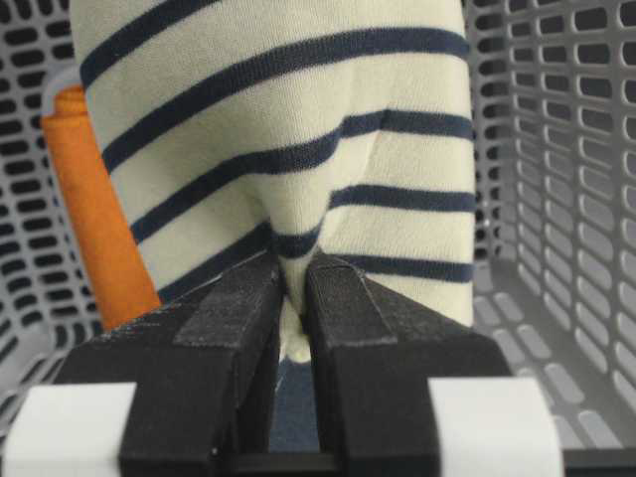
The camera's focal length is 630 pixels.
Q1. distance from camera to the spot at pixel (508, 284)?
Options: 15.5 in | 31.2 in
A1. 15.5 in

Q2. Can you tell how far the spot at pixel (137, 303) is from the camera?
Options: 3.5 in | 1.8 in | 6.9 in | 13.4 in
A2. 13.4 in

Q3. Which is nearer to us in this shot, the spot at pixel (68, 48) or the spot at pixel (79, 124)?
Options: the spot at pixel (79, 124) | the spot at pixel (68, 48)
A3. the spot at pixel (79, 124)

Q4. From where this photo was taken, how far away is the spot at pixel (99, 270)?
Options: 5.3 in | 20.9 in | 8.4 in | 13.2 in
A4. 13.2 in

Q5. distance camera the spot at pixel (75, 207)
Options: 6.7 in | 12.8 in | 3.5 in
A5. 12.8 in

